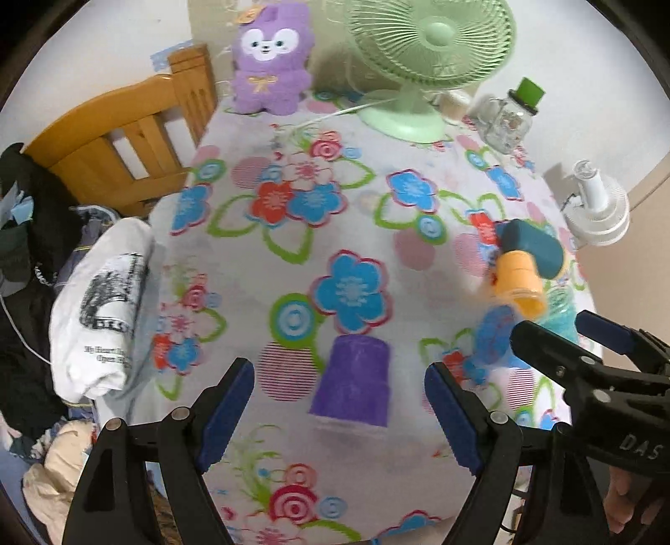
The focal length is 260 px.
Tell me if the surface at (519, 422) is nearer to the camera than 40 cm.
Yes
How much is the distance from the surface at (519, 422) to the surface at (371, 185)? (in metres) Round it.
0.37
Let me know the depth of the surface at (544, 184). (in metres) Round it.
0.41
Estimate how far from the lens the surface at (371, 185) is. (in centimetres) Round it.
32
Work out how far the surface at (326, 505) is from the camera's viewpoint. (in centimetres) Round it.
19
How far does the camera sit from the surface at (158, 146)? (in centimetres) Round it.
42
